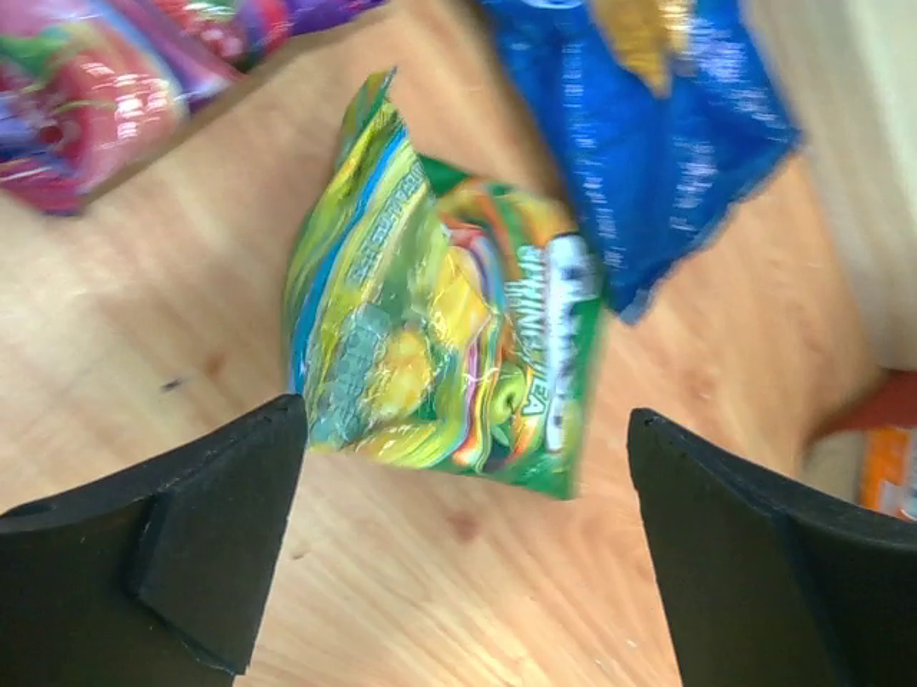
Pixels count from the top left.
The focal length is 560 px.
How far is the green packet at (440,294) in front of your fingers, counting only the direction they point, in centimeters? 5 centimeters.
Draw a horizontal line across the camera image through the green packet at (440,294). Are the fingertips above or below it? Below.
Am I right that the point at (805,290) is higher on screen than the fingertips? Yes.
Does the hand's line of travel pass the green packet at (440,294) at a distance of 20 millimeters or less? Yes.
